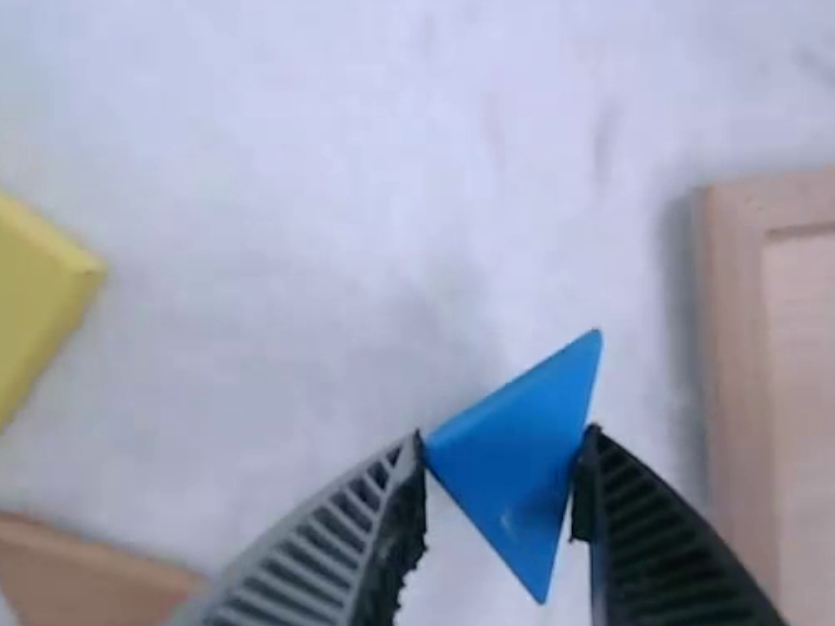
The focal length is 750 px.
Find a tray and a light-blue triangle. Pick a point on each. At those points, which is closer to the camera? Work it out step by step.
Tray: pixel (728, 431), depth ≈ 14.2 cm
Light-blue triangle: pixel (516, 454), depth ≈ 11.4 cm
Depths: 11.4 < 14.2
Closer: light-blue triangle
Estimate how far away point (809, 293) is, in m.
0.139
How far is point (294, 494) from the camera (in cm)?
14.2
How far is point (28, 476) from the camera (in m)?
0.139
